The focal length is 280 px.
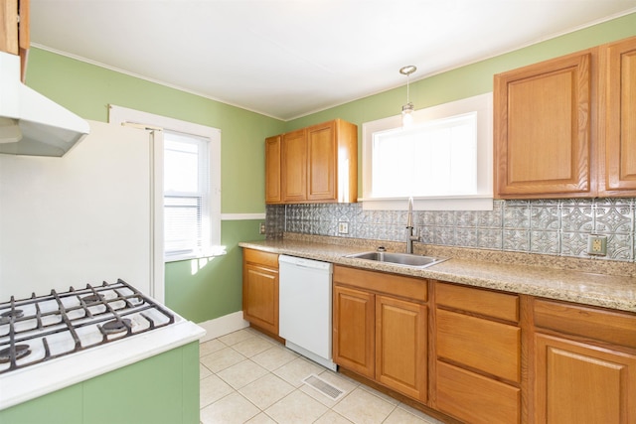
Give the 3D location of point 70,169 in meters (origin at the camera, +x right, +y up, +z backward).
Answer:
(-1.19, 0.21, -1.36)

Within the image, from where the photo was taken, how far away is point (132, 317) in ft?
3.32

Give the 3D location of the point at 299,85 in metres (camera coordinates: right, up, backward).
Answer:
(-0.17, 1.16, -2.60)

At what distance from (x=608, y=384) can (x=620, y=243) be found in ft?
2.74

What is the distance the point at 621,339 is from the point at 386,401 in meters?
1.33

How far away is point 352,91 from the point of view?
2.71 meters

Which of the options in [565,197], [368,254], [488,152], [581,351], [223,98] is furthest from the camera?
[223,98]

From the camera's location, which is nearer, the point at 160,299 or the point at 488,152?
the point at 160,299

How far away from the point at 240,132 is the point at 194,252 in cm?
137

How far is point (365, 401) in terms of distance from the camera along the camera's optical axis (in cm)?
191

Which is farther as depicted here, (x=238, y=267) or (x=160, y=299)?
(x=238, y=267)

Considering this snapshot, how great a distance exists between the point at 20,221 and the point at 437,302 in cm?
210

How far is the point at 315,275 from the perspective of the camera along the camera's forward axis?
2270 mm

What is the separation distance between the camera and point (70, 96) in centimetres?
208

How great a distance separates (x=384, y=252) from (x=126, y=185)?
1917mm

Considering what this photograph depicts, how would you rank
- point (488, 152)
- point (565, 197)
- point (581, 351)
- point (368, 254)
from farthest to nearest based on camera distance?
point (368, 254), point (488, 152), point (565, 197), point (581, 351)

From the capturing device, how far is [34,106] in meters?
0.75

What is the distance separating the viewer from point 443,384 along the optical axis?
5.36ft

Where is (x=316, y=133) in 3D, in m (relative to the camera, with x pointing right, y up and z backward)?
(-0.01, 0.77, -2.78)

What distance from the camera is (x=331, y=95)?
2822 mm

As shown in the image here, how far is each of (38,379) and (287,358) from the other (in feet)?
6.75

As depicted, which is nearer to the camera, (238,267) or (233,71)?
(233,71)

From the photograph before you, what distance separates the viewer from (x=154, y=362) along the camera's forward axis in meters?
0.79
